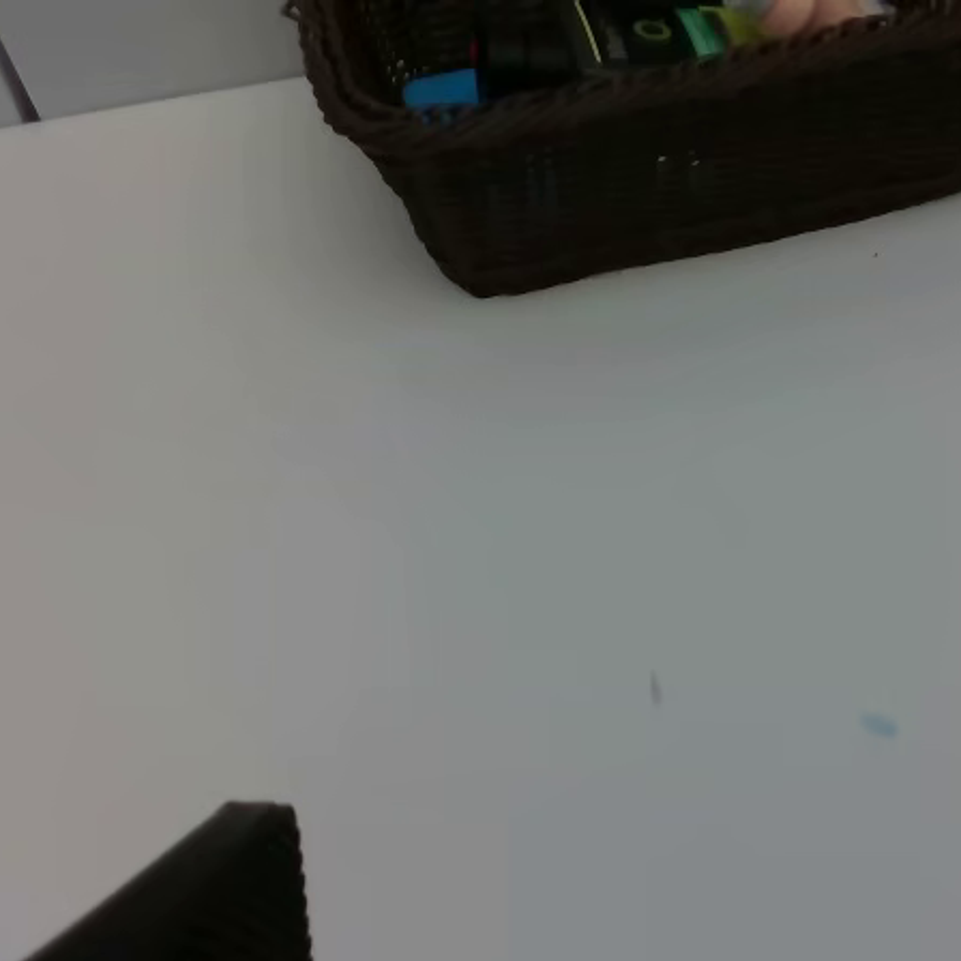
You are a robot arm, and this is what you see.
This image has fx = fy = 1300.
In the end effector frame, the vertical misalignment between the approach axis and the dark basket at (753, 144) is 16 mm up.
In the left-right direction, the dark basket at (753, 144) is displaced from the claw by 34 mm right.
